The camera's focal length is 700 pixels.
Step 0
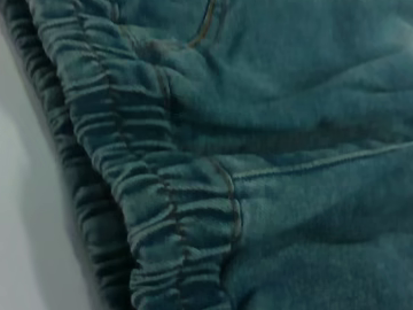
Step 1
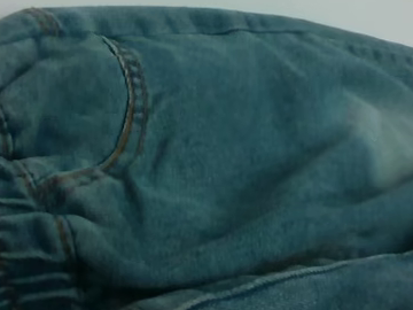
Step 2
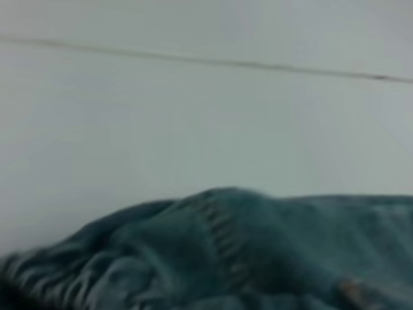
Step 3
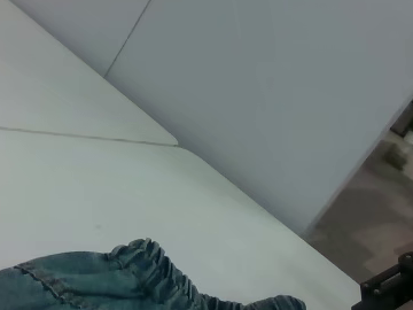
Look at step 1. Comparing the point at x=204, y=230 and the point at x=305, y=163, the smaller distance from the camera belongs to the point at x=204, y=230.
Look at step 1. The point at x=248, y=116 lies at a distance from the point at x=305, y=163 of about 37 mm.
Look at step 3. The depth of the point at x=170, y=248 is 618 mm.
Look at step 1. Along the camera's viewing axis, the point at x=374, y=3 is 555 mm out.
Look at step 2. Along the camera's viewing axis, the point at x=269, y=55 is 503 mm out.
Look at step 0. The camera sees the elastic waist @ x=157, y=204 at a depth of 231 mm.
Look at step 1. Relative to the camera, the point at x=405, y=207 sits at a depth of 325 mm.
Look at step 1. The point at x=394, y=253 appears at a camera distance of 315 mm.
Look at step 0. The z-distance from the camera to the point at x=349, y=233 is 298 mm.
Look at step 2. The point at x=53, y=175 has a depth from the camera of 309 mm.
